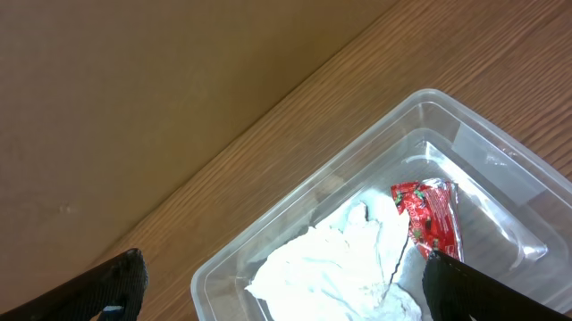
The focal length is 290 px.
1. the depth at pixel (371, 103)?
A: 0.808 m
B: 0.401 m
C: 1.629 m
D: 0.199 m
B
2. Find the distance between pixel (363, 69) and the camera.
A: 0.423 m
B: 0.702 m
A
3. Distance from camera: which is greater, pixel (466, 246) or pixel (200, 119)?
A: pixel (200, 119)
B: pixel (466, 246)
A
4. Which has the lower depth value, pixel (339, 116) or pixel (330, 170)?
A: pixel (339, 116)
B: pixel (330, 170)
B
5. What depth does the camera see pixel (147, 72) at?
A: 0.174 m
B: 0.321 m
B
